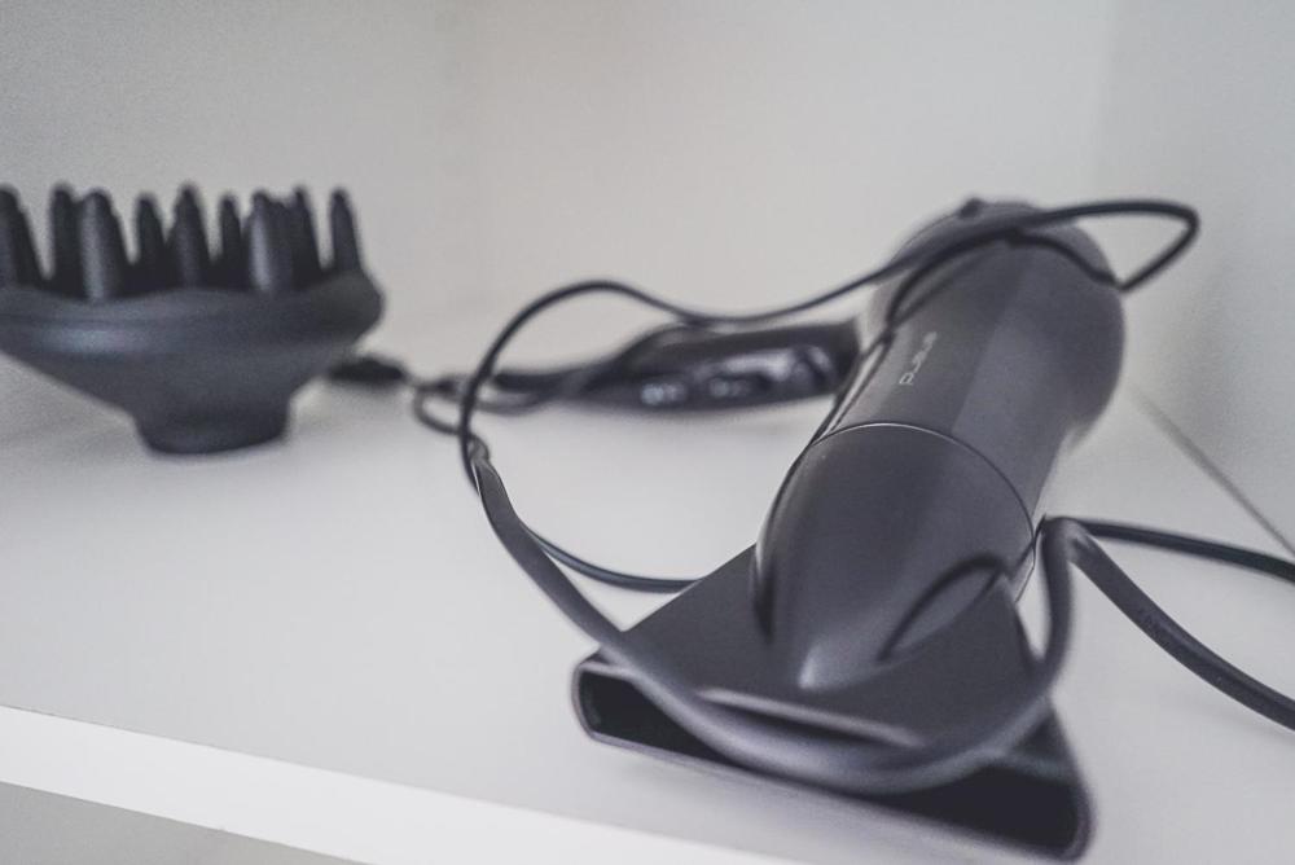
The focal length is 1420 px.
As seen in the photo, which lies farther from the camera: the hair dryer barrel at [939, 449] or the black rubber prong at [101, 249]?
The more distant is the black rubber prong.

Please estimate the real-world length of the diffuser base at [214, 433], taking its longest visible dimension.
It comes to about 5.8 cm.

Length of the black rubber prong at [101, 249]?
3.9 cm.

